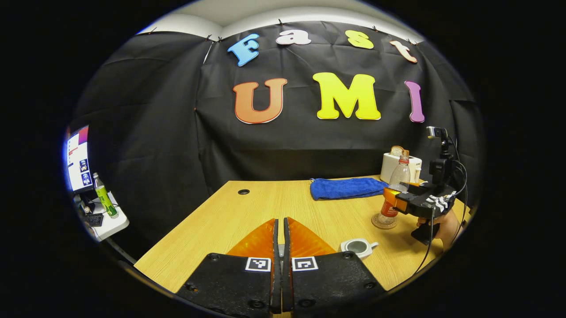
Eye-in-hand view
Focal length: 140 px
Question: Identify the one closer to the camera: point [331, 241] or point [284, 80].
Answer: point [331, 241]

Question: Compare point [369, 224] with point [256, 78]: which one is closer to the camera?
Answer: point [369, 224]

Question: Which is nearest the camera out of point [229, 223] and point [323, 211]?
Answer: point [229, 223]

Question: Length of the straight line joining point [323, 211] and point [229, 223] in centimeters?
Answer: 29.5 centimeters

Question: Estimate how far from the lens point [315, 148] is. [centimeters]
Answer: 65.7 centimeters

Question: Distance, point [369, 224] to point [256, 78] in centimeters?
Answer: 91.1 centimeters

